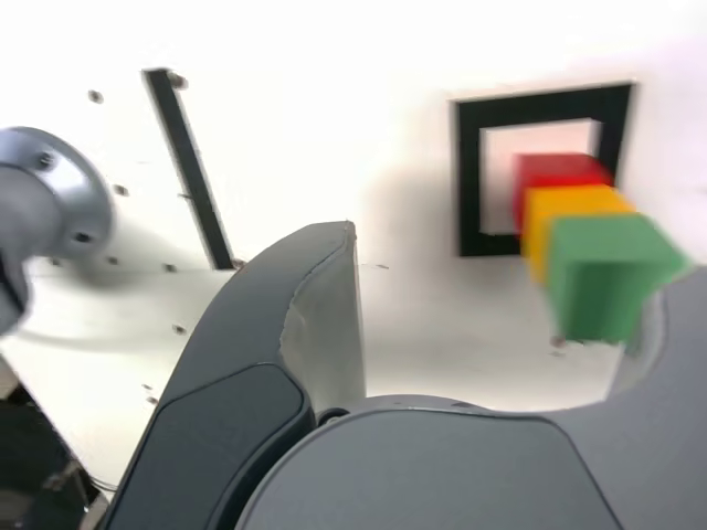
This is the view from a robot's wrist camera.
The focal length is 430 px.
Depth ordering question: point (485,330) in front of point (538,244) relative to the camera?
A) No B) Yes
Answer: A)
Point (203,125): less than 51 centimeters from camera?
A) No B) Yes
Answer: B)
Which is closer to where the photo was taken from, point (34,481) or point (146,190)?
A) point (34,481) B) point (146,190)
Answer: B)
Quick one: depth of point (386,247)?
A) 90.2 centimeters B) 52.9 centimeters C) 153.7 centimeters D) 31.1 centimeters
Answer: D)
